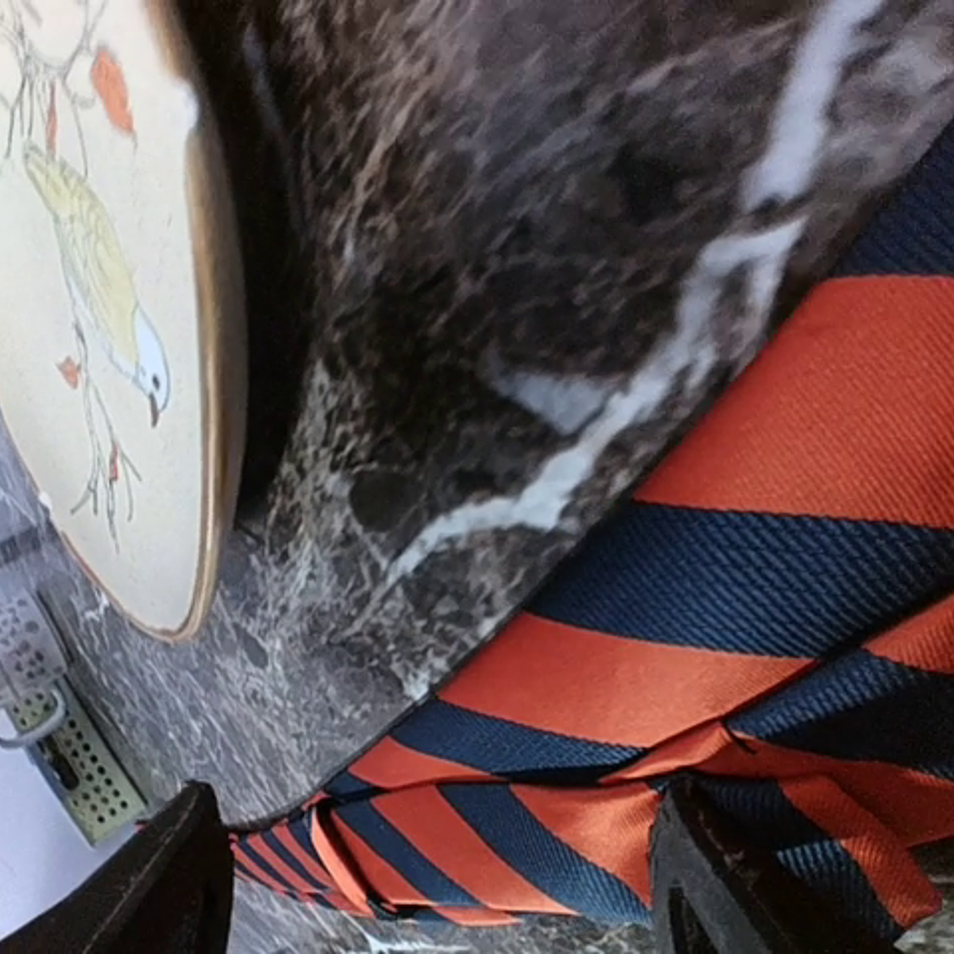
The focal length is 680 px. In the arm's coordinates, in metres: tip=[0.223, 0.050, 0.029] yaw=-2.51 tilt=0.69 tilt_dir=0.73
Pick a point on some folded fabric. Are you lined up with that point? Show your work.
Folded fabric: at (817, 398)
Where the gripper would land if it went straight down: (534, 728)
Error right in the image ≈ 0.029 m
Error up in the image ≈ 0.068 m
Image right, in the arm's axes = (cos(yaw), sin(yaw)) = (cos(-2.51), sin(-2.51)) = (-0.807, -0.590)
Image up, in the arm's axes = (-sin(yaw), cos(yaw)) = (0.590, -0.807)
Move = error right * image right + error up * image up = 0.029 * (-0.807, -0.590) + 0.068 * (0.590, -0.807) = (0.017, -0.072) m
Target = tip + move = (0.223, 0.050) + (0.017, -0.072) = (0.240, -0.022) m
Distance to move = sqrt(0.017^2 + (-0.072)^2) = 0.074 m
Lined up (within 0.02 m)? 0.074 >= 0.02, so no
